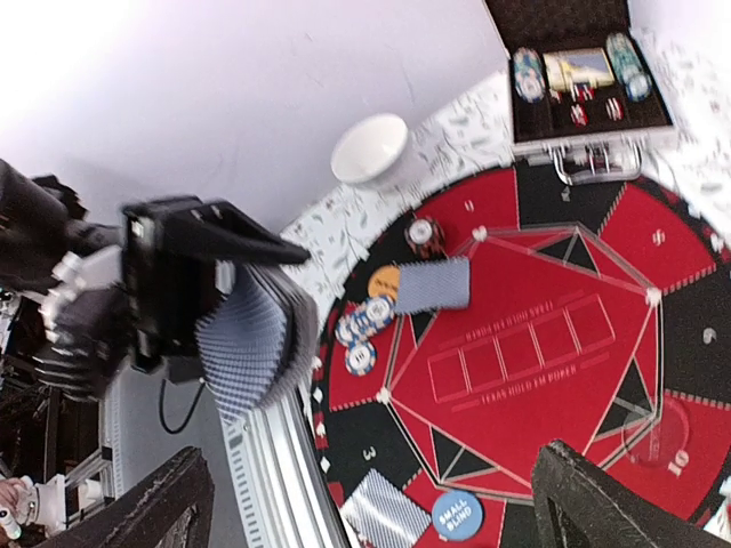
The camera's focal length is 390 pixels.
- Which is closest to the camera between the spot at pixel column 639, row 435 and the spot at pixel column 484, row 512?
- The spot at pixel column 639, row 435
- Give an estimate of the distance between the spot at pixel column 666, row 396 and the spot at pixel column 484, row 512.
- Around 18.8 cm
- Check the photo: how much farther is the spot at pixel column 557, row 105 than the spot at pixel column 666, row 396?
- Around 17.7 cm
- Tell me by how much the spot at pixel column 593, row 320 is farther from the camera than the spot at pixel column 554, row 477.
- Around 23.5 cm
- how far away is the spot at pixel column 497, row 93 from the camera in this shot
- Around 51.7 cm
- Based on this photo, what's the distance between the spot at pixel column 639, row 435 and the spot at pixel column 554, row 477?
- Around 25.9 cm
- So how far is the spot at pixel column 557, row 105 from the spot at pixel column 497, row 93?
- Around 11.5 cm
